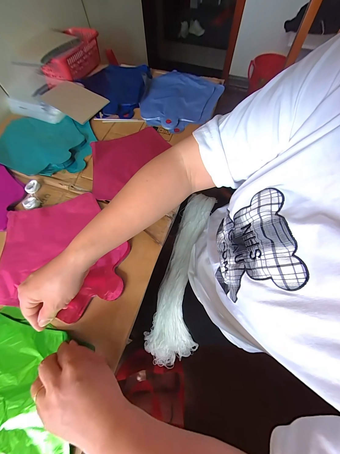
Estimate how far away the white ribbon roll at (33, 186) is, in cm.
40.7
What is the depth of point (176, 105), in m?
0.53
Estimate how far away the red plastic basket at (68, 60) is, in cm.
58.9
